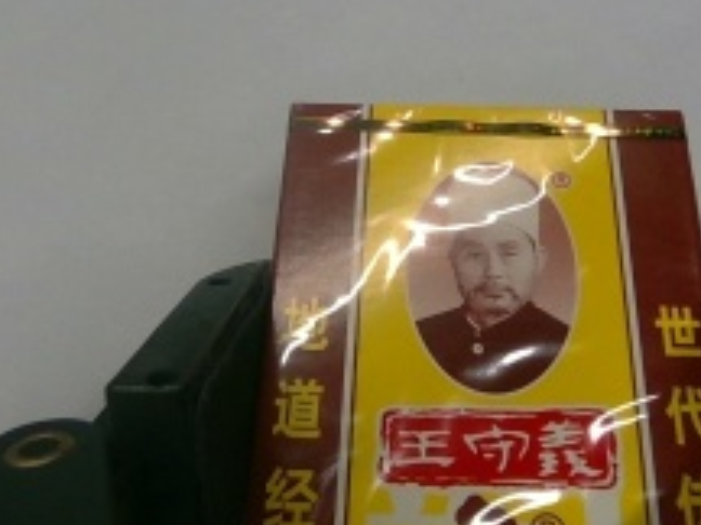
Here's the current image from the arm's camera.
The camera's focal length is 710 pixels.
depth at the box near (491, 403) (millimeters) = 75
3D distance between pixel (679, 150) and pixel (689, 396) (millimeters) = 32
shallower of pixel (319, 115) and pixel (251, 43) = pixel (319, 115)
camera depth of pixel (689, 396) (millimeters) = 74
